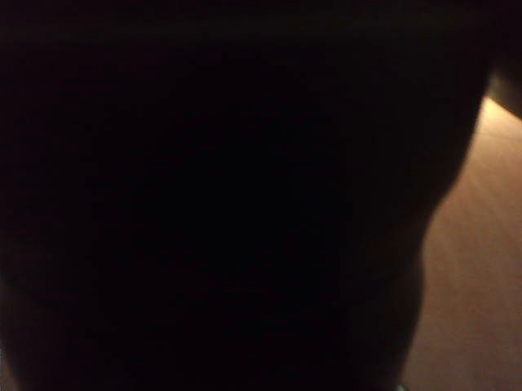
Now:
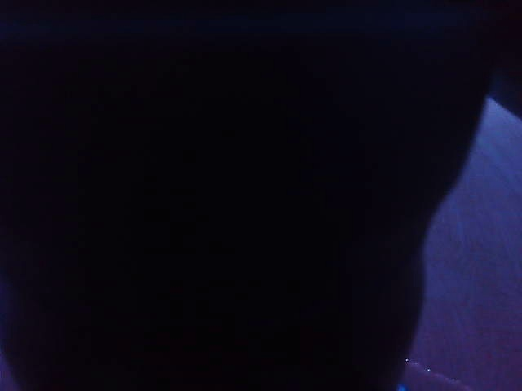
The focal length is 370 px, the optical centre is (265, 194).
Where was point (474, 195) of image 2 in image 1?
[471, 243]
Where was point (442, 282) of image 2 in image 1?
[441, 331]
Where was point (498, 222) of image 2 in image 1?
[494, 270]
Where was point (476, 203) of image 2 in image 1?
[473, 251]
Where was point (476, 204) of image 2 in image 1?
[473, 252]
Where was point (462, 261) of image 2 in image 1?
[459, 310]
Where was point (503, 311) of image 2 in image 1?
[498, 359]
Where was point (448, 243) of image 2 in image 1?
[446, 292]
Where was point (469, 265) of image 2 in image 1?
[466, 314]
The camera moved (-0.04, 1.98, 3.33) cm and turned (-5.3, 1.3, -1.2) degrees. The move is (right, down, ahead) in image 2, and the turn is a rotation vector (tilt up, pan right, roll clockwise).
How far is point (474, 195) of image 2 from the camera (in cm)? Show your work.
Same point in image 1: (471, 243)
Lens distortion: small
Corrected for the turn = (471, 243) rotated by (5.3, -1.3, 1.2) degrees = (458, 212)
Shift in y = 212 - 195 = 17 px
Pixels from centre = 212 - 194 = 18 px
Depth = (focal length · move down - pixels from centre · move ahead) / shift = (370 · 1.98 - 18 · 3.33) / 17 = (732.6 - 59.94) / 17 = 672.66 / 17 = 39.6 cm
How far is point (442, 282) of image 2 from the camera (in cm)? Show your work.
Same point in image 1: (441, 331)
Lens distortion: small
Corrected for the turn = (441, 331) rotated by (5.3, -1.3, 1.2) degrees = (423, 295)
Shift in x = 423 - 442 = -19 px
Pixels from centre = 423 - 265 = 158 px
Depth = (focal length · move right - pixels from centre · move ahead) / shift = (370 · (-0.04) - 158 · 3.33) / (-19) = (-14.8 - 526.14) / (-19) = -540.94 / (-19) = 28.5 cm
